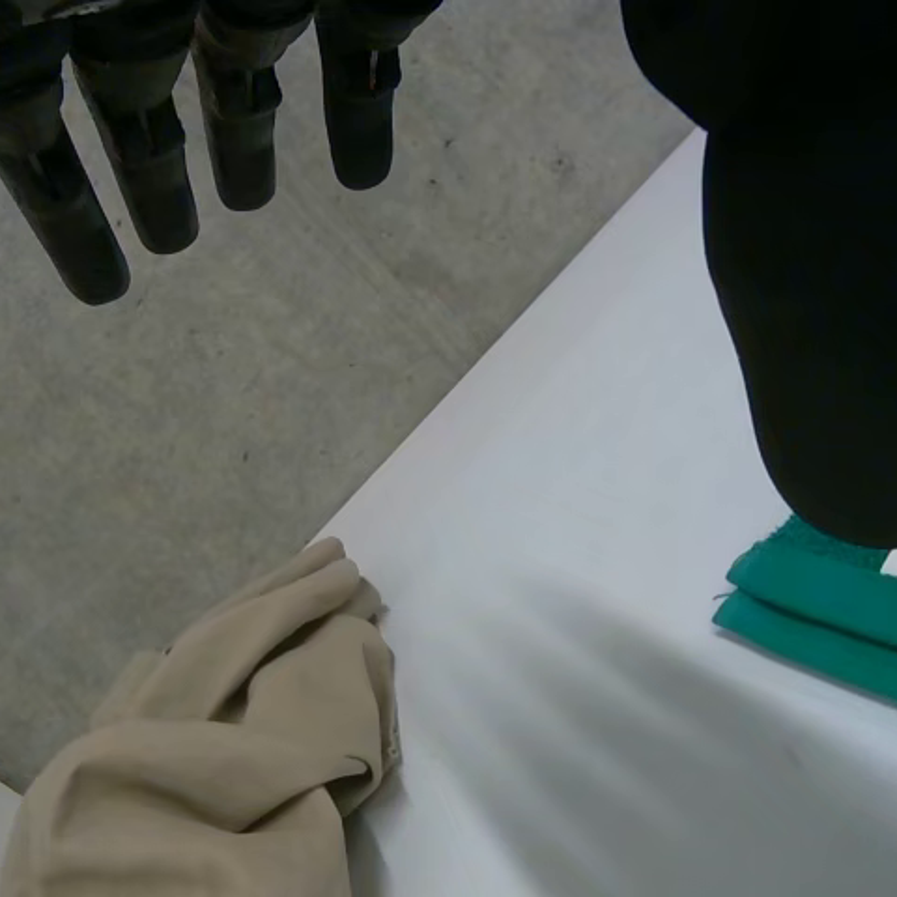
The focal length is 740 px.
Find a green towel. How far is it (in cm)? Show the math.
Pixel: (813, 602)
Opposite edges: (841, 681), (881, 576)
Span in the image = √((881 - 841)² + (681 - 576)²) = 112 px
True span ≈ 3.5 cm
Depth = focal length · true span / span in the image = 740 · 3.5 / 112 = 23.1 cm
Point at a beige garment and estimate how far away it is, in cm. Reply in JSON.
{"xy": [232, 748], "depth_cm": 28.5}
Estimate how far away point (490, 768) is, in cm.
29.3
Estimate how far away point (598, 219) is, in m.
0.742
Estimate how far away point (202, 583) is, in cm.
68.2
